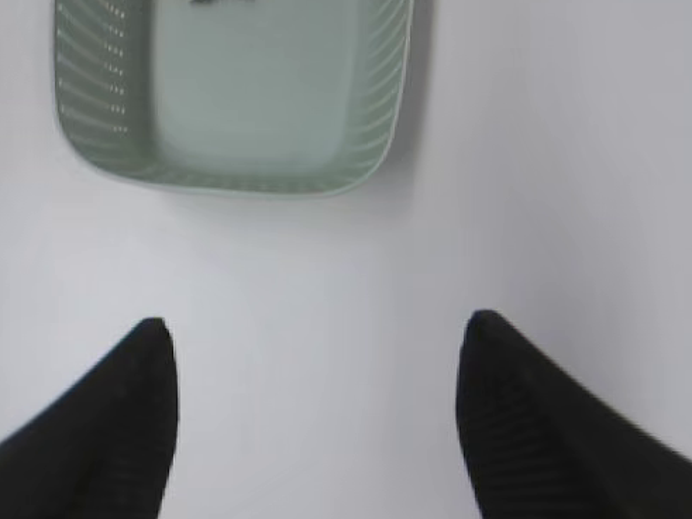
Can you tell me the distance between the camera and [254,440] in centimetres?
37.5

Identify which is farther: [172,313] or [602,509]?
[172,313]

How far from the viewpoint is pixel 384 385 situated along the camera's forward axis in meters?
0.380

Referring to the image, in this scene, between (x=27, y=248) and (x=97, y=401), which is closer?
(x=97, y=401)

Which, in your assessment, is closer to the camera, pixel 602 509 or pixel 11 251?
pixel 602 509

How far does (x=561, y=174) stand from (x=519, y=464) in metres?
0.316

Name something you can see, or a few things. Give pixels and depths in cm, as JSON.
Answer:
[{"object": "basket", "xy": [372, 124], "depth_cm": 33.6}]

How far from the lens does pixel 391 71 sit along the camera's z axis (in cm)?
33.0

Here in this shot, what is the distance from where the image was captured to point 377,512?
38.0 cm

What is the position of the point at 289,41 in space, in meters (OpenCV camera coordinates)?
(-0.031, -0.119, 0.371)

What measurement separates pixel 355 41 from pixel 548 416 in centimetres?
31.6

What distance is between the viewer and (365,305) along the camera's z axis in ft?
1.242

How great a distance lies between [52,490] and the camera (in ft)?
0.236

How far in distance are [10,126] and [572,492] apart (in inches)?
14.32

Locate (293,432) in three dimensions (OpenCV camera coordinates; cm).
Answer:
(-2.8, 9.3, 37.6)

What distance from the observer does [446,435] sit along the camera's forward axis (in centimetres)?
38.4

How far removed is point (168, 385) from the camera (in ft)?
0.379

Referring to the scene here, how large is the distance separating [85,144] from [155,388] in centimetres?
22.1
